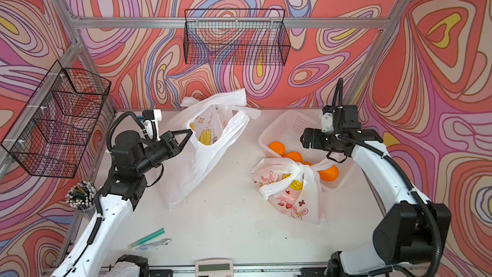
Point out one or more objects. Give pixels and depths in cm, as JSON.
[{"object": "cup of pens", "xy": [79, 193], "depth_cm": 77.1}, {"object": "green pen", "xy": [132, 244], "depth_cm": 81.2}]
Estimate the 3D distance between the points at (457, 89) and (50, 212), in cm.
128.4
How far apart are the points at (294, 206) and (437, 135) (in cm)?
47.7
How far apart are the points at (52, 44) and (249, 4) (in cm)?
71.0
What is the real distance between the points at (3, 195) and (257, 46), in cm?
98.3
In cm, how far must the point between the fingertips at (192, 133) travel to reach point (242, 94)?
20.1
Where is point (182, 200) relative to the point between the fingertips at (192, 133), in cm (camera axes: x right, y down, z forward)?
-4.8, 22.7, 11.5
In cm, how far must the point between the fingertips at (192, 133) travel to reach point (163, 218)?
32.4
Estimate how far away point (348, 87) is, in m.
1.168
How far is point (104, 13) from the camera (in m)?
0.897
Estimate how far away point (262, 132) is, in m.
1.001
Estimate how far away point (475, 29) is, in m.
0.626
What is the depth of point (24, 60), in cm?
70.7
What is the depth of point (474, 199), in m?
0.629
